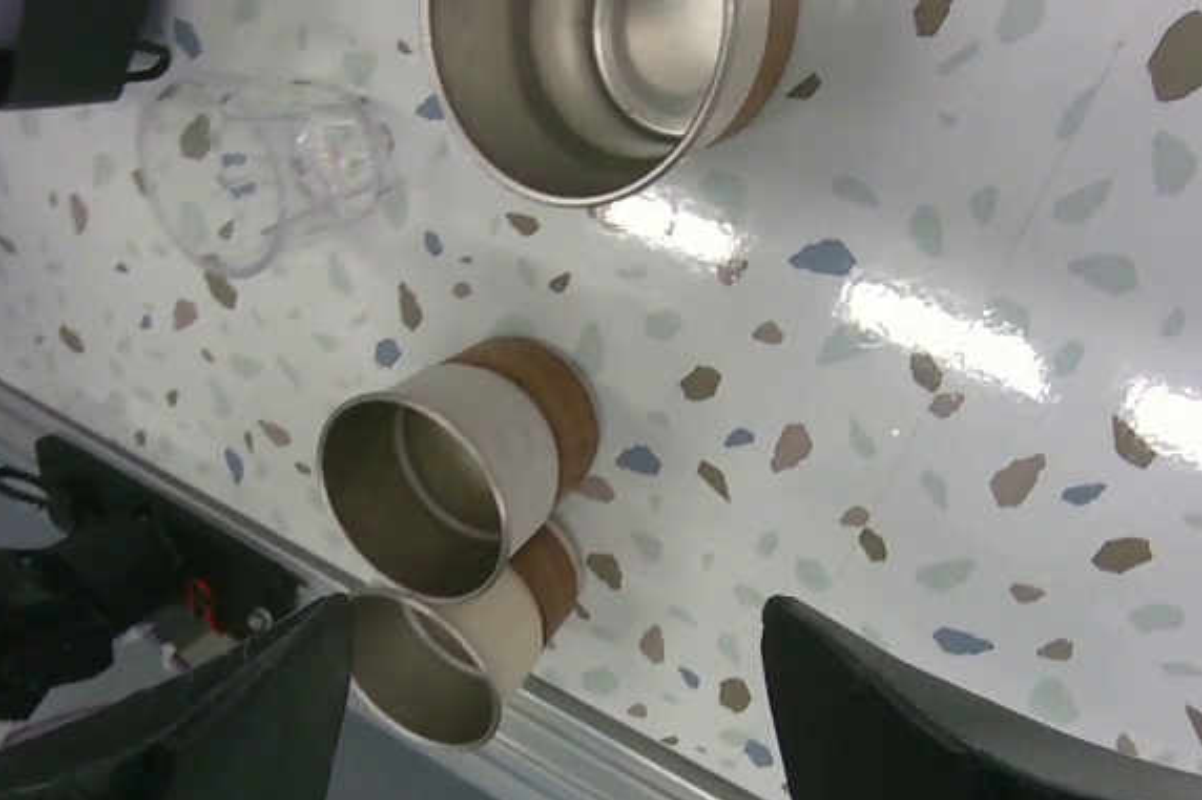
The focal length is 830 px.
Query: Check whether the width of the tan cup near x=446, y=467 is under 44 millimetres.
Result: nope
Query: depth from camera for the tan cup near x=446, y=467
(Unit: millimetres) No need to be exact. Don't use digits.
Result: three hundred thirty-five millimetres
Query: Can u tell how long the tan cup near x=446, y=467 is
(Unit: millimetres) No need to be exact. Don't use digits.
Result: one hundred three millimetres
